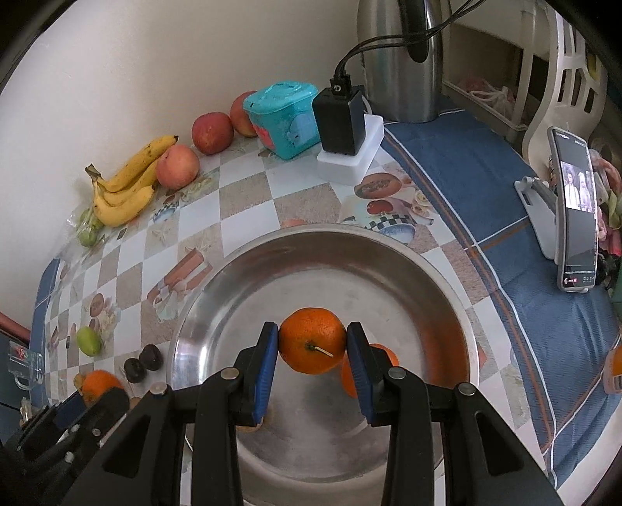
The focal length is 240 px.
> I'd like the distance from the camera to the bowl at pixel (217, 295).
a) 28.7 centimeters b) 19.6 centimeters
b
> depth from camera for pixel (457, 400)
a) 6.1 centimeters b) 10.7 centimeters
a
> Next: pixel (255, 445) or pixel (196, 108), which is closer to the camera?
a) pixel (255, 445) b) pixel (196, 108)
a
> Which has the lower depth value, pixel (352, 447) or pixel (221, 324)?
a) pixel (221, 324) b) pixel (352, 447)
b
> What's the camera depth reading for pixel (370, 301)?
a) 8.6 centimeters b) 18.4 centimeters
b
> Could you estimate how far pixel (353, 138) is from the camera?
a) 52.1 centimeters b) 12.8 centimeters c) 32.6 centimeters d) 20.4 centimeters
d
